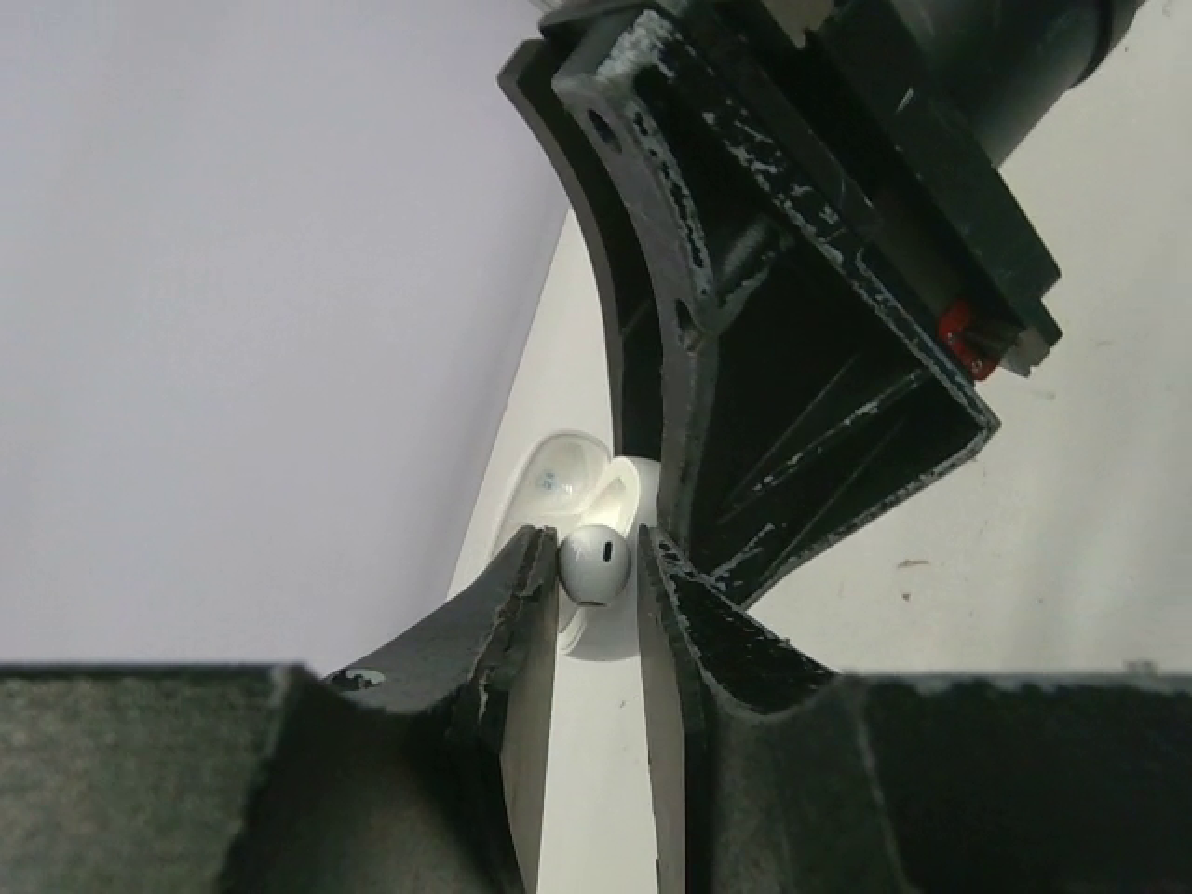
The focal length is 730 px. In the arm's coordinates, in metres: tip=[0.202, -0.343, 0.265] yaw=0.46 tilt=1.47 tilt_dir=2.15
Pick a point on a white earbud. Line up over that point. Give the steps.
White earbud: pixel (593, 554)
Where the gripper would land: (597, 542)
Error right in the image ≈ 0.002 m
Error up in the image ≈ -0.003 m
Image right, in the arm's axes = (cos(yaw), sin(yaw)) = (cos(0.46), sin(0.46)) = (0.896, 0.444)
Image up, in the arm's axes = (-sin(yaw), cos(yaw)) = (-0.444, 0.896)
Move = error right · image right + error up · image up = 0.002 · (0.896, 0.444) + (-0.003) · (-0.444, 0.896) = (0.003, -0.002) m
New position = tip + move = (0.202, -0.343) + (0.003, -0.002) = (0.205, -0.345) m
Length of the move = √(0.003² + (-0.002)²) = 0.004 m
Already lined up (within 0.02 m)? 0.004 < 0.02, so yes
